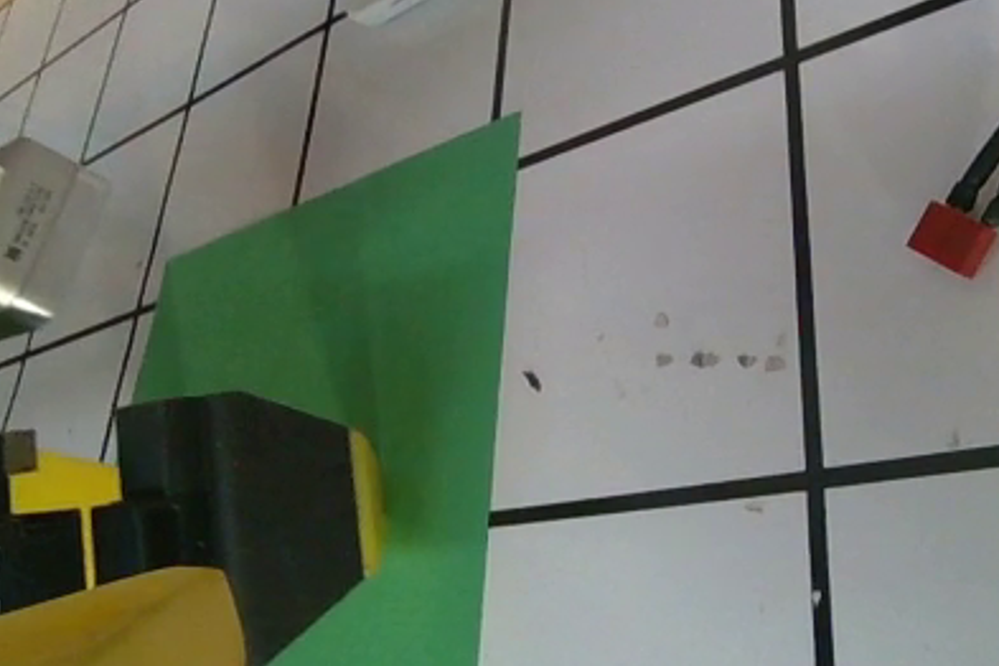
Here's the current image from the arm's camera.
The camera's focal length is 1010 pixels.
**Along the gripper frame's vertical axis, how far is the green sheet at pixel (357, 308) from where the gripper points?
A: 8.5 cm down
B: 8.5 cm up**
A: 8.5 cm down

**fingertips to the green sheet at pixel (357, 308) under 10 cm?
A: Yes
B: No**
B: No

